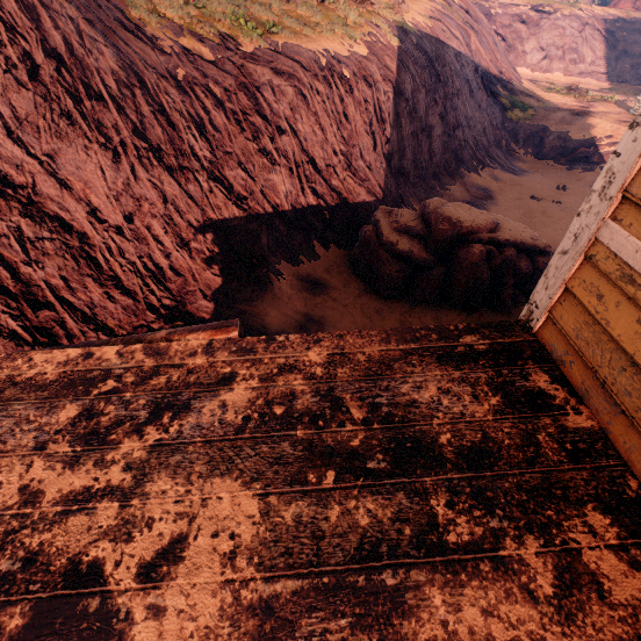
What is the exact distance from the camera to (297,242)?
10.2m

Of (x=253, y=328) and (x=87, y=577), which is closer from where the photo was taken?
(x=87, y=577)

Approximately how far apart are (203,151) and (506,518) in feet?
30.0

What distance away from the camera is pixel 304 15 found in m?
12.0

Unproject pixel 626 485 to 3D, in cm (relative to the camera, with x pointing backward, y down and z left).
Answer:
(-168, 75, -139)

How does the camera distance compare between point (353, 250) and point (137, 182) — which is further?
point (353, 250)

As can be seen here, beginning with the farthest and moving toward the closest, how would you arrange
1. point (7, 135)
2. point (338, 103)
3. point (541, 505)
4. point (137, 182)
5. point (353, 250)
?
1. point (338, 103)
2. point (353, 250)
3. point (137, 182)
4. point (7, 135)
5. point (541, 505)

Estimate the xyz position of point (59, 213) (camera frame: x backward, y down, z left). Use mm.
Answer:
(-6831, -1974, 4746)

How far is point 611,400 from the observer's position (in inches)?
73.1

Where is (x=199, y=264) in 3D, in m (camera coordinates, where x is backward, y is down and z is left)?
(-8.36, -1.28, 2.71)

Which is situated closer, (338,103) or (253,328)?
(253,328)

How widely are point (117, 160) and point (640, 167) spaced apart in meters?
8.29

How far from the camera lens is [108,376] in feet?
7.47

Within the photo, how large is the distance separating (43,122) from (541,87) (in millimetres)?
32073

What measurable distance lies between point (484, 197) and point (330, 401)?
15610mm

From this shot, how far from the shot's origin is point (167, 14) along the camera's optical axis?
9.25 metres

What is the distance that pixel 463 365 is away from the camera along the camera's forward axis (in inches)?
88.0

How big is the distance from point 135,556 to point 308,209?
9895 mm

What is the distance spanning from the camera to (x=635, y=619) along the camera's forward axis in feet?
4.42

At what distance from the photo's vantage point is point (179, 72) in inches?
337

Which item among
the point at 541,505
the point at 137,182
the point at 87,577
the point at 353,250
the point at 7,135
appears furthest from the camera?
the point at 353,250

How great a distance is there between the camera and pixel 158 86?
26.2 ft

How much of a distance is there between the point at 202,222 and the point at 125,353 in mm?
6756
